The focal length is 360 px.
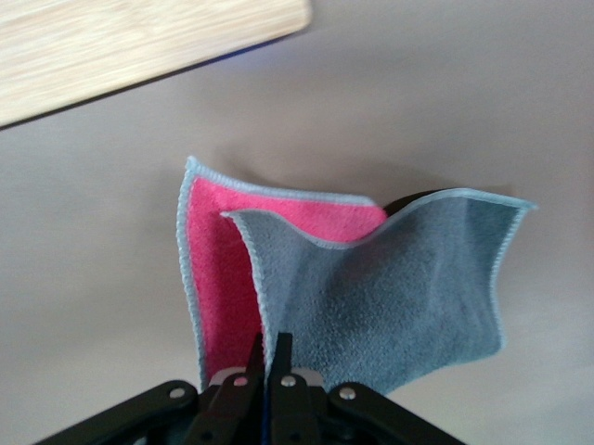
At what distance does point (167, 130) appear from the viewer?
18.8 centimetres

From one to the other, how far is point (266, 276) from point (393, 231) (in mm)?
111

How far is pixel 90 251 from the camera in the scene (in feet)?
0.694

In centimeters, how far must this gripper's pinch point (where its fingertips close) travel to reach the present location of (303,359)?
1.3

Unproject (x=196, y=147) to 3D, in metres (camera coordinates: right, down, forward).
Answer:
(-0.056, -0.041, 0.195)

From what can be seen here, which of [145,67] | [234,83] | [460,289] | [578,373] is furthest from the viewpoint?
[578,373]

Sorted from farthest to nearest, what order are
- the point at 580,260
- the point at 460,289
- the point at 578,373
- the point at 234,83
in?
the point at 578,373
the point at 580,260
the point at 460,289
the point at 234,83

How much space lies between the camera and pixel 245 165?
203 millimetres

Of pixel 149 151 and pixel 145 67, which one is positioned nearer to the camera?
pixel 145 67

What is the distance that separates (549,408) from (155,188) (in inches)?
16.50

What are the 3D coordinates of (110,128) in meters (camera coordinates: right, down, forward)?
(-0.097, -0.049, 0.184)

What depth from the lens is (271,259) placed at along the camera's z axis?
0.513 ft

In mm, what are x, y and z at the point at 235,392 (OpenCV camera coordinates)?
(-20, 53, 111)

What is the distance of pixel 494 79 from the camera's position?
0.202 metres

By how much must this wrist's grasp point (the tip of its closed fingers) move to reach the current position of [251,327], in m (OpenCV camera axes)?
(-0.011, -0.012, 0.000)

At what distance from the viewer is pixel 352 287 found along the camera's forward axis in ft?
0.666

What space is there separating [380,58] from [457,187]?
96 mm

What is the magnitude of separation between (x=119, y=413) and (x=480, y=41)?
0.231 m

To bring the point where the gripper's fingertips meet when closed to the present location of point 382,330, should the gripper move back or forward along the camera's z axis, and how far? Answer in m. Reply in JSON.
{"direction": "forward", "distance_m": 0.031}

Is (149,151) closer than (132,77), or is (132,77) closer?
(132,77)

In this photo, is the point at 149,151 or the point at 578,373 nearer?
the point at 149,151

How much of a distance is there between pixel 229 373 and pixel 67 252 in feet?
0.479

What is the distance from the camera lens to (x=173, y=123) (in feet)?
0.615

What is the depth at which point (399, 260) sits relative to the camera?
8.58 inches

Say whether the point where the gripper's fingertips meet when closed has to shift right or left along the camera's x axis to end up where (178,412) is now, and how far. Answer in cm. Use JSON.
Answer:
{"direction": "left", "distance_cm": 2.4}

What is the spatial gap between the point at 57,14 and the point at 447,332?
0.908 feet

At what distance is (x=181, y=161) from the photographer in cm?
19.7
